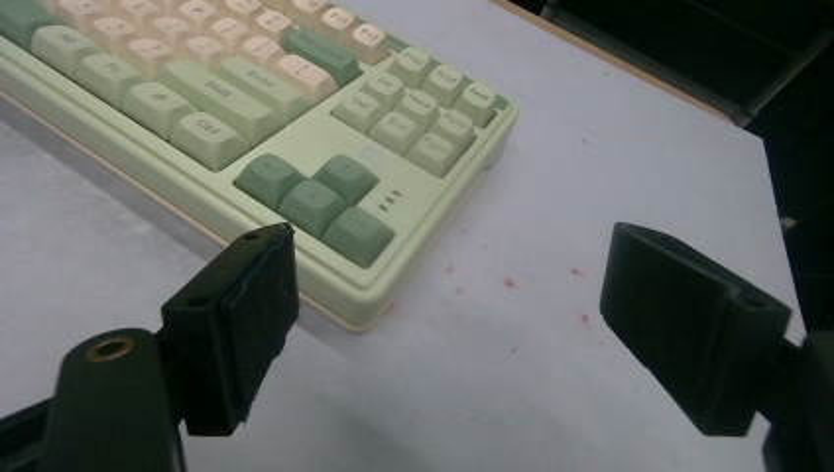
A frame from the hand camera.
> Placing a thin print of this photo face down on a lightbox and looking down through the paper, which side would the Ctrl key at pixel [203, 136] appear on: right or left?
Right.
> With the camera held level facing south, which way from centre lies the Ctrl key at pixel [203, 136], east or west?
East.
